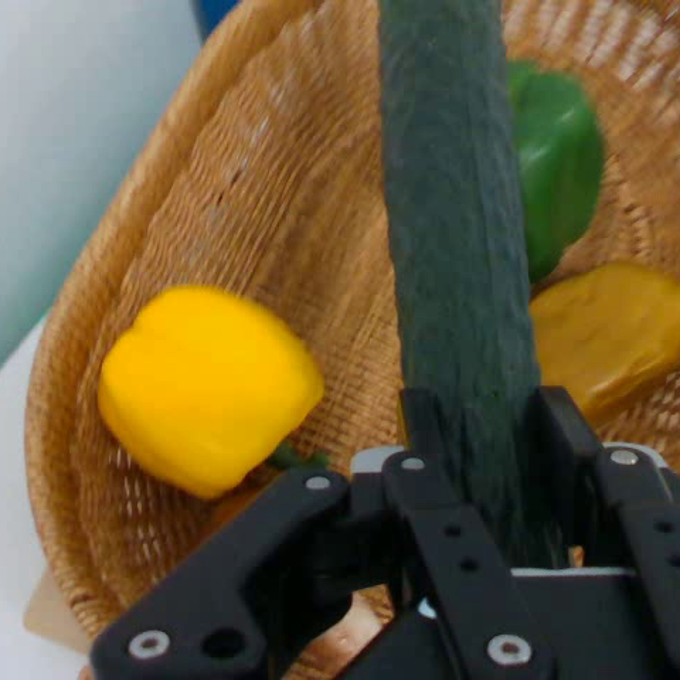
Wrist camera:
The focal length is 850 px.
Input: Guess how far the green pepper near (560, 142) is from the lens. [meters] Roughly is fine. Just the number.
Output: 0.34
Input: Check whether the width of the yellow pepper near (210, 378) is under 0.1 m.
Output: yes
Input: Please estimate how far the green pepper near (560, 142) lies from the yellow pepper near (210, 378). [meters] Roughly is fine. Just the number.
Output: 0.17
